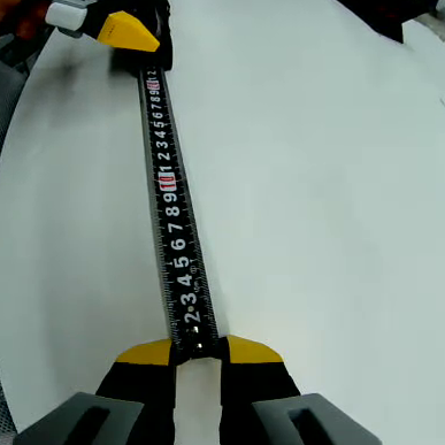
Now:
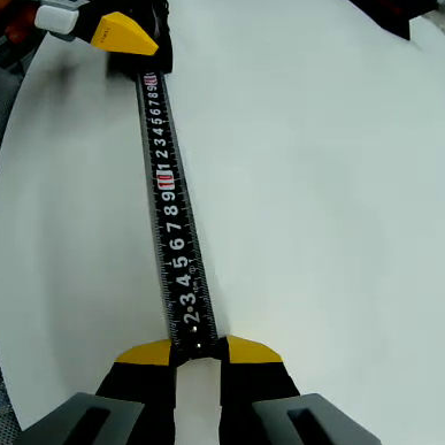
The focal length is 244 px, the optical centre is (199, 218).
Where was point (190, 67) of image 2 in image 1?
[190, 66]
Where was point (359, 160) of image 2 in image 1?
[355, 156]
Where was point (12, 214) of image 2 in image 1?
[13, 206]
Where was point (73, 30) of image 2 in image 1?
[81, 27]
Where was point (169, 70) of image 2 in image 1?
[169, 68]
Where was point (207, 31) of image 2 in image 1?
[208, 33]
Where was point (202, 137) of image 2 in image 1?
[202, 132]
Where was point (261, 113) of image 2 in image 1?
[259, 110]
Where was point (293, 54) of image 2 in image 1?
[291, 55]
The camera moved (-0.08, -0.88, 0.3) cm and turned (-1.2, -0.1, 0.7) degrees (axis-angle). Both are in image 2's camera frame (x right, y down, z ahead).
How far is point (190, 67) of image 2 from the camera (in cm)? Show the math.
Same point in image 1: (190, 66)
Lens distortion: too large to triangulate
Estimated depth ≈ 19.1 cm
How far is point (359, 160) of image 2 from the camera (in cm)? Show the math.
Same point in image 1: (355, 156)
Lens distortion: too large to triangulate
Estimated depth ≈ 14.8 cm
